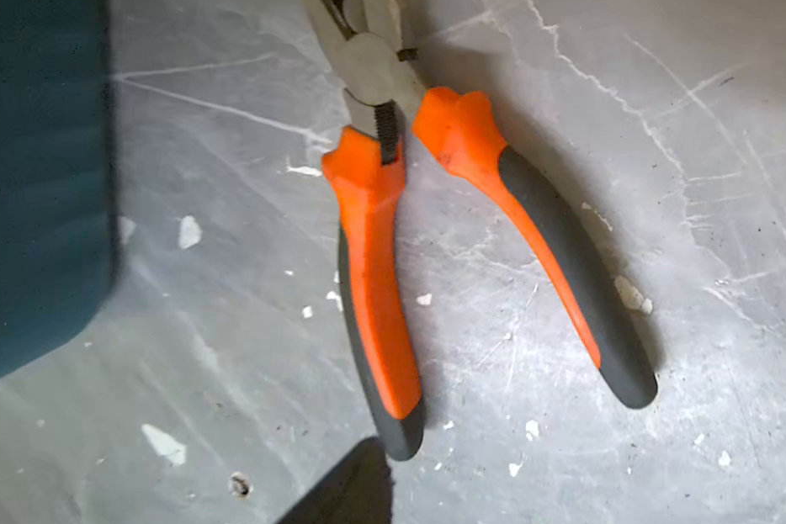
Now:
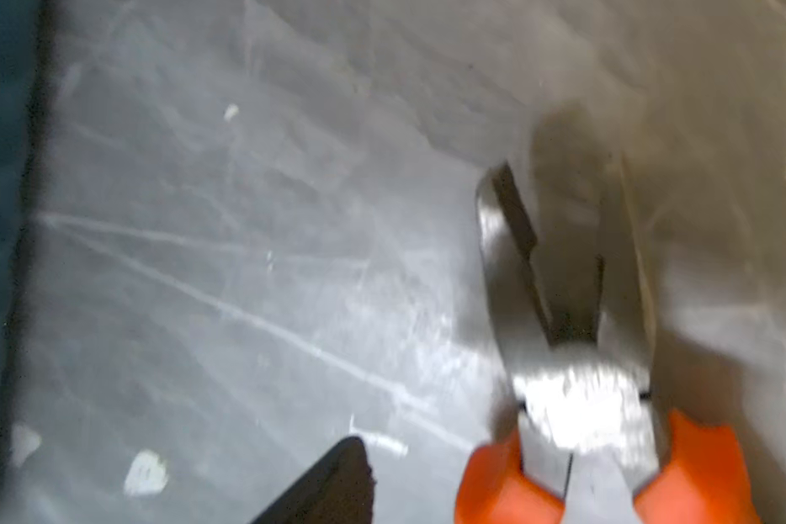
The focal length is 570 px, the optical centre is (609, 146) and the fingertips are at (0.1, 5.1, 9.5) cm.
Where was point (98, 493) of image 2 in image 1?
[167, 252]
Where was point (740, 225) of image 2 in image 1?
out of view
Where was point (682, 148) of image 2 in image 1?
out of view
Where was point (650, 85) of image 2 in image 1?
out of view
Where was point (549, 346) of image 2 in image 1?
[345, 41]
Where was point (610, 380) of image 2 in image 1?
[379, 49]
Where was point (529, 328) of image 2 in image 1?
[333, 34]
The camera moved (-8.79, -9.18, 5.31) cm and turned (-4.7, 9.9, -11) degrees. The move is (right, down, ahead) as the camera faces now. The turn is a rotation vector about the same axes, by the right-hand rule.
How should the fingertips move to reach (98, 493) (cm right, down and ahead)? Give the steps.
Same point in image 1: (167, 252)
Lens distortion: small
Without the rotation = (167, 252) rotated by (4.7, -9.9, 11) degrees = (-23, 108)
Shift in y = 108 − 493 = -385 px
Pixels from centre = 108 − 146 = -38 px
Depth = (focal length × move down − pixels from centre × move ahead) ÷ shift = (570 × (-9.18) − (-38) × 5.31) ÷ (-385) = (-5232.6 − (-201.78)) ÷ (-385) = -5030.82 ÷ (-385) = 13.1 cm
Right of the camera ≈ -11.8 cm
Down from the camera ≈ 7.5 cm
From the fingertips = (right, down, depth) − fingertips = (-11.8, 7.5, 13.1) − (0.1, 5.1, 9.5) = (-11.9, 2.4, 3.6) cm
Would closing now pinch that exact spot? no
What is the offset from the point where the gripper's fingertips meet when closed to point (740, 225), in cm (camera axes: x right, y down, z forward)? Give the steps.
Same point in image 1: out of view, so can't triangulate
Depth ≈ 10.9 cm
Right of the camera = (x − centre x) × depth ÷ focal length = (740 − 609) × 10.9 ÷ 570 = 2.5 cm
Down from the camera = (y − centre y) × depth ÷ focal length = (225 − 146) × 10.9 ÷ 570 = 1.5 cm
From the fingertips = (right, down, depth) − fingertips = (2.5, 1.5, 10.9) − (0.1, 5.1, 9.5) = (2.4, -3.6, 1.4) cm
Would closing now pinch that exact spot? no
